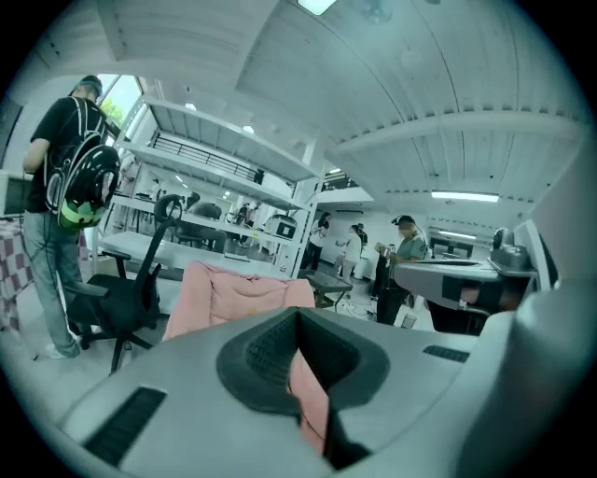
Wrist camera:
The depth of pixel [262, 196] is 1.57 m.
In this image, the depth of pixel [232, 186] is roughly 1.42 m.
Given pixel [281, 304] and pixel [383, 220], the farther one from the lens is pixel [383, 220].
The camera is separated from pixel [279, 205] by 1.86 m.
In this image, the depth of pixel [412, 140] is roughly 1.55 m.
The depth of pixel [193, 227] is 1.79 m.
